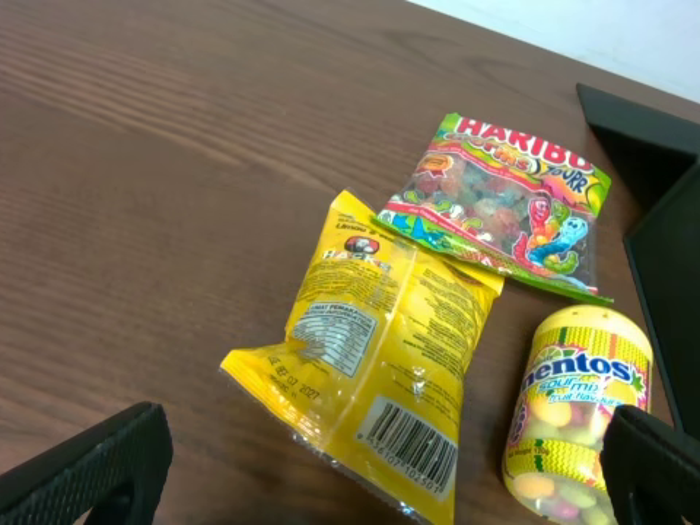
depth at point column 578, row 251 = 11.8 inches
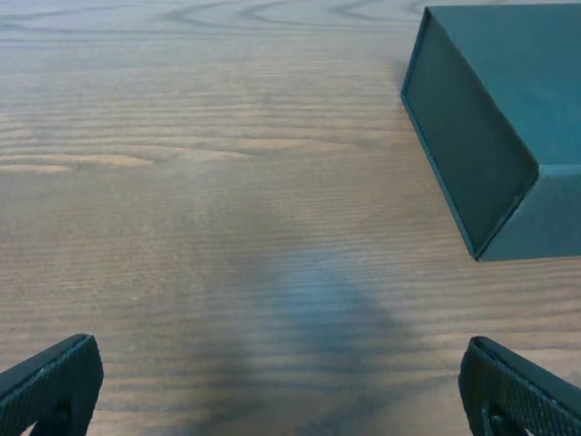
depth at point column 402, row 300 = 9.3 inches
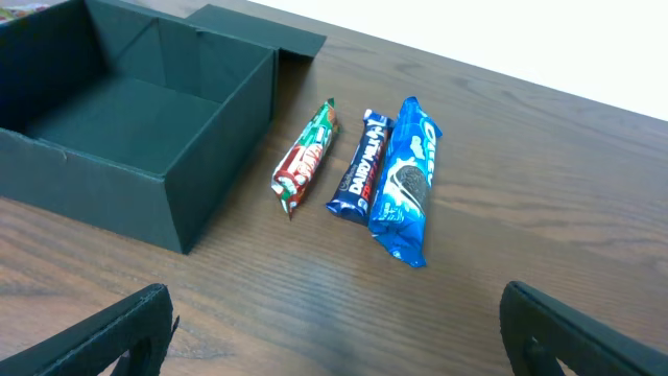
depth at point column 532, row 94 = 20.6 inches
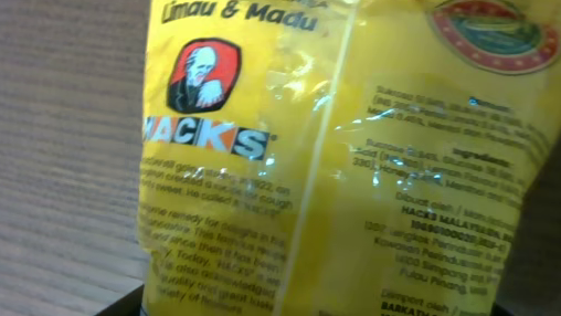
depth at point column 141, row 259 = 4.7 inches
